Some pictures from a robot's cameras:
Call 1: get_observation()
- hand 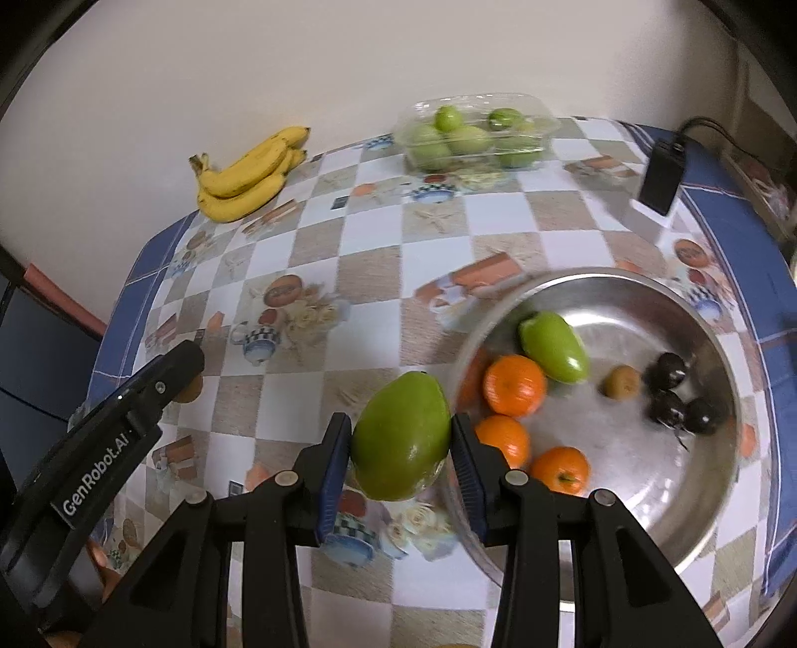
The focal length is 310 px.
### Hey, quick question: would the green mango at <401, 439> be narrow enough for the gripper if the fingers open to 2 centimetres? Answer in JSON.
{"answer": false}

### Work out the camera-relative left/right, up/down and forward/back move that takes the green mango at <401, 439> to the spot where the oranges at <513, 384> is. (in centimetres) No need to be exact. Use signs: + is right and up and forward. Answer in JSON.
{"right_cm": 7, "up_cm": 1, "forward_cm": 7}

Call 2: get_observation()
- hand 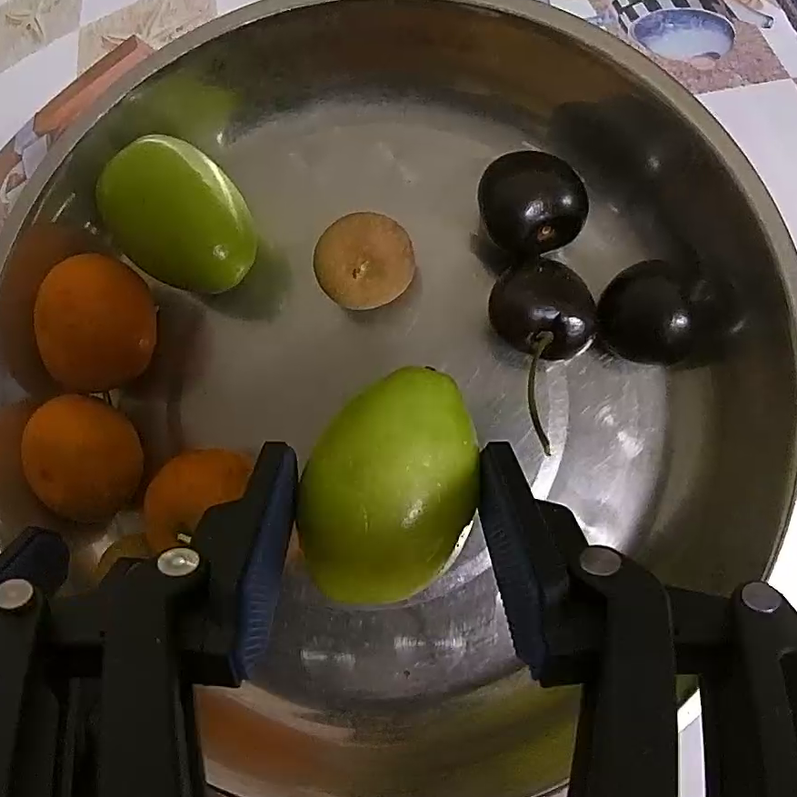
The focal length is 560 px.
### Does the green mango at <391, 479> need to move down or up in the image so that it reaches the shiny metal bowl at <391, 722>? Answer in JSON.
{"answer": "down"}

